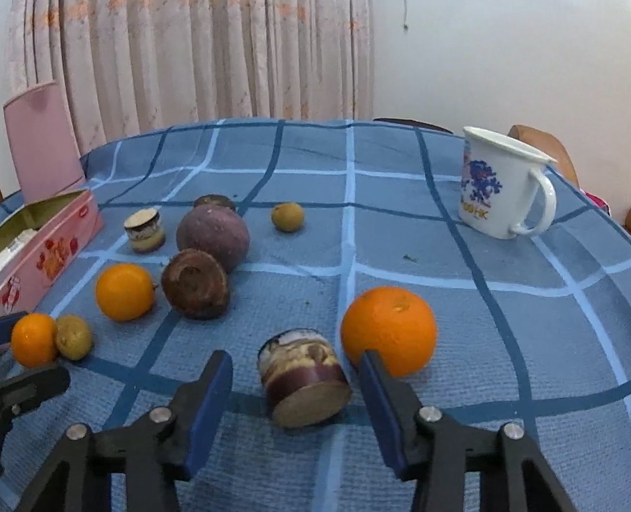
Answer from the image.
**Question:** Depth-wise, which is further back, the upright cake cup at (145, 229) or the orange at (389, 331)?
**Answer:** the upright cake cup

**Question:** How far is the white mug at (503, 189) from me, looking through this camera, in inches?
**Answer:** 9.1 inches

**Question:** Which is further into the scene, the surface at (51, 331) or the small round fruit at (287, 216)?
**Answer:** the small round fruit at (287, 216)

**Question:** camera to the small tipped cake cup at (305, 377) distance pls
(Unit: inches)
**Answer:** 4.0 inches

**Question:** Seen from the camera, which is farther off, the surface at (173, 370) or the blue checked tablecloth at (376, 508)?
**Answer:** the surface at (173, 370)

**Question:** Please give distance of the small tipped cake cup at (305, 377) from the surface at (173, 370). (Unit: inches)
**Answer:** 3.1 inches

**Question:** how far away is the surface at (333, 224) from the camera in this shot
(Unit: inches)
**Answer:** 10.0 inches

**Question:** What's the range from the camera to the surface at (190, 201), in inches?
**Answer:** 12.0 inches

